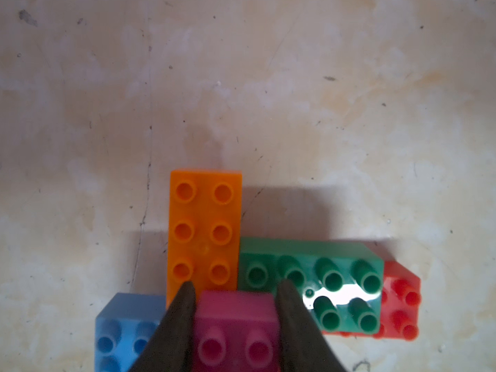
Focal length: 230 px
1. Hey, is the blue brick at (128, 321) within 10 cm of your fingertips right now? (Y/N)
Y.
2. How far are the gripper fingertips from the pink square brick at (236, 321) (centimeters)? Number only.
1.7
